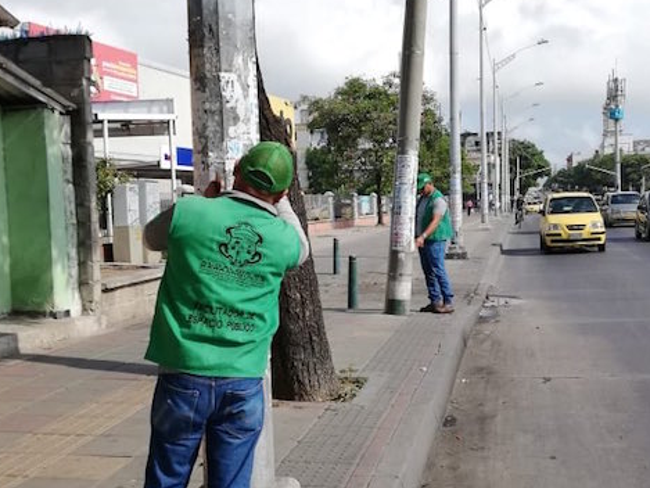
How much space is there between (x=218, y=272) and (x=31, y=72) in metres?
8.51

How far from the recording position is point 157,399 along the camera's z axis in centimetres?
348

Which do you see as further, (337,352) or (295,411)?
(337,352)

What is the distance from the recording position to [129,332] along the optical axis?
11.5m

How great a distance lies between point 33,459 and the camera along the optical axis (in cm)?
579

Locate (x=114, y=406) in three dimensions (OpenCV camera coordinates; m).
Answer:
(-1.52, 1.18, 7.20)

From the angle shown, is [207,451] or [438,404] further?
[438,404]

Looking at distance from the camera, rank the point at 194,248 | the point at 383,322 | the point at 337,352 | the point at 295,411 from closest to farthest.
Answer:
the point at 194,248 → the point at 295,411 → the point at 337,352 → the point at 383,322

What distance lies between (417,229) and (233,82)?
9929 millimetres

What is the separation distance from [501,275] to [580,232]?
5.47 meters

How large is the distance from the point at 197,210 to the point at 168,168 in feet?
65.9

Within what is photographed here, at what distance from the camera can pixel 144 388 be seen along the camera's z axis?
25.8 ft

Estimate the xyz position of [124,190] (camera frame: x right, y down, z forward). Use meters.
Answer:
(-3.32, -0.88, 16.57)

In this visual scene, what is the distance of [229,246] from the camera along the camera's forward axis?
11.2ft

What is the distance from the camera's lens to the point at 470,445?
22.0 ft

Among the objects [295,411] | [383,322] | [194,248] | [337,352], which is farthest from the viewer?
[383,322]

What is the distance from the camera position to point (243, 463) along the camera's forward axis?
139 inches

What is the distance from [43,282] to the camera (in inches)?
426

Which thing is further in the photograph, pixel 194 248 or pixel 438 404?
pixel 438 404

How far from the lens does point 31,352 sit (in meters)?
9.69

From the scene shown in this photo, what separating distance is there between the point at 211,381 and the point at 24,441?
327cm

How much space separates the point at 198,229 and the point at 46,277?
7834 mm

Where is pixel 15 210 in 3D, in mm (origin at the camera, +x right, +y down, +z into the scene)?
(-3338, -363, 10840)
